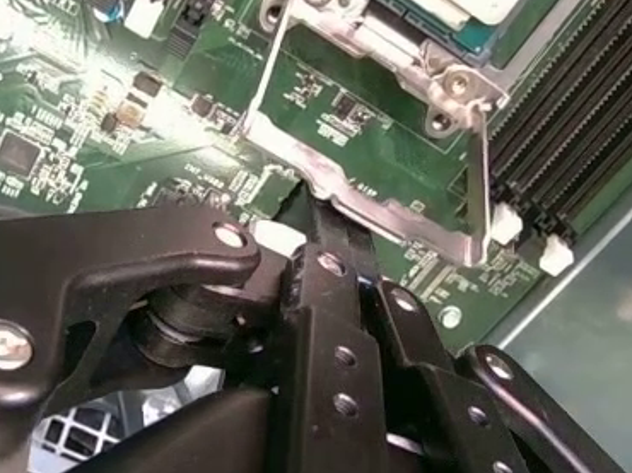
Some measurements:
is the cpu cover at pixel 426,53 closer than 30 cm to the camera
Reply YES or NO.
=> YES.
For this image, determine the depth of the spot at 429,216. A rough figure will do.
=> Around 21 cm.
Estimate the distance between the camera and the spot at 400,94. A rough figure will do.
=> Around 19 cm.
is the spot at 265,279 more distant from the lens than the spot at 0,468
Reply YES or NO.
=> YES.
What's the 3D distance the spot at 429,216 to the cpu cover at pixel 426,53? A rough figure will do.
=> Around 5 cm.
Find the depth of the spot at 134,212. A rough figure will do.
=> Around 11 cm.
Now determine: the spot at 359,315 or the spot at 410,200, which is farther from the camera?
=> The spot at 410,200.
